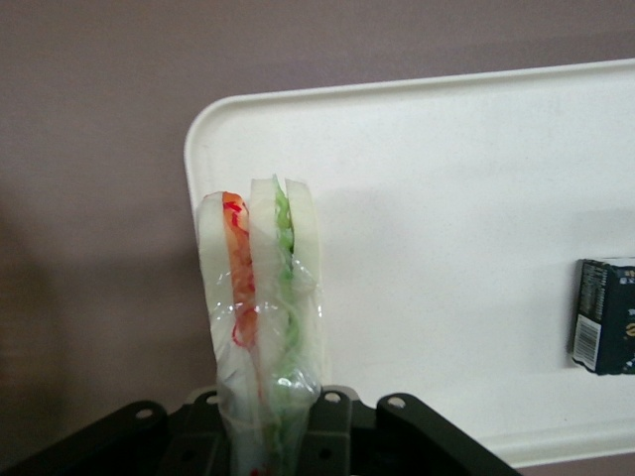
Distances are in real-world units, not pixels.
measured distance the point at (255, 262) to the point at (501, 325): 20 cm
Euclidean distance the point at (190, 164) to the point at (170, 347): 12 cm
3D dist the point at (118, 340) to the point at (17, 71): 17 cm
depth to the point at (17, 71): 22 cm
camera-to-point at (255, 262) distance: 12 cm
